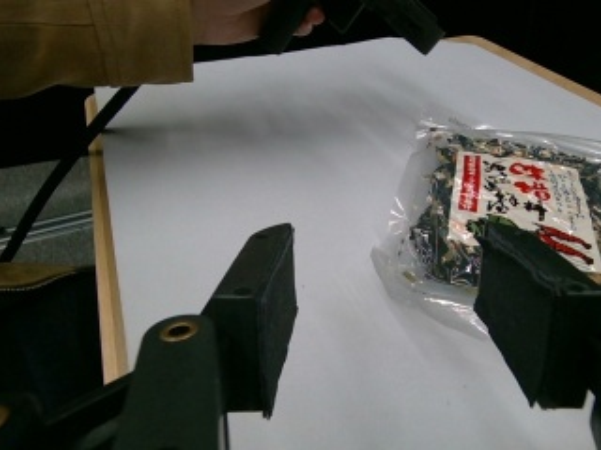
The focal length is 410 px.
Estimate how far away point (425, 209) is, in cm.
29.2
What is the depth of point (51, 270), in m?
0.395
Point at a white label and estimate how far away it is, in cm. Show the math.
Position in the image: (521, 190)
Opposite edges: (452, 192), (590, 222)
Span in the image = √((590 - 452)² + (222 - 192)²) = 141 px
Physical span ≈ 9.9 cm
Depth = focal length × physical span / span in the image = 410 × 9.9 / 141 = 28.8 cm
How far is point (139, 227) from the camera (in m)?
0.293
